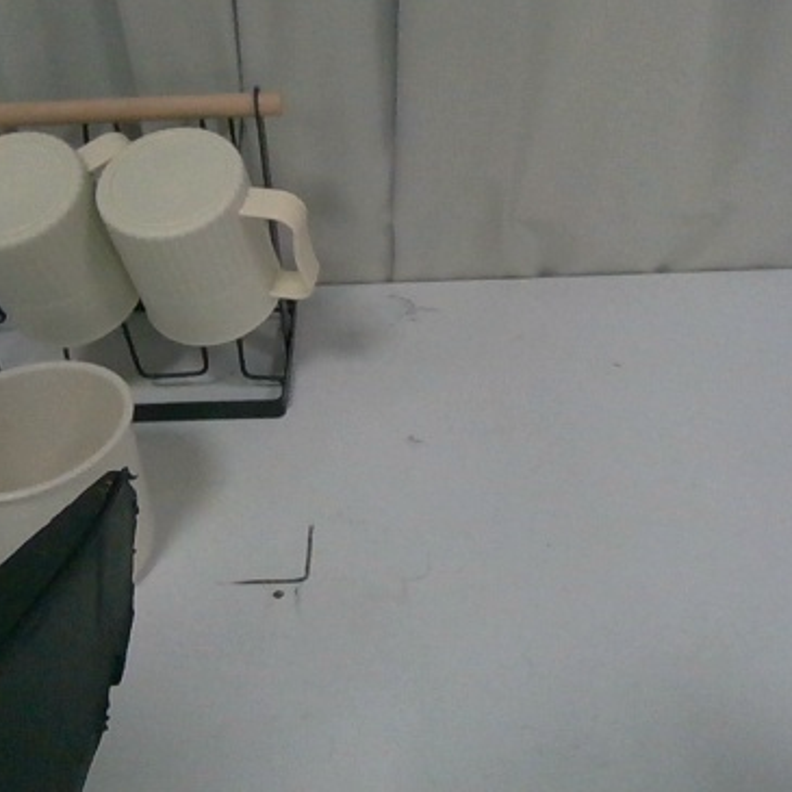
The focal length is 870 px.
Input: In a selfie-style mirrored version of this photo, is the cup on the left side?
Output: no
Input: If the cup were dragged vertically to the bottom of the photo, would the bottom-left quarter contain it?
Output: yes
